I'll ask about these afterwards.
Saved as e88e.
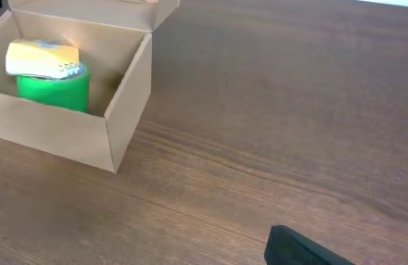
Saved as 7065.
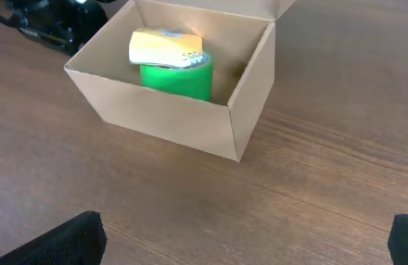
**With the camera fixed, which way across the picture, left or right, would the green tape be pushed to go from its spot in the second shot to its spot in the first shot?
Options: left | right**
left

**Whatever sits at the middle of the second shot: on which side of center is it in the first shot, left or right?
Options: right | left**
left

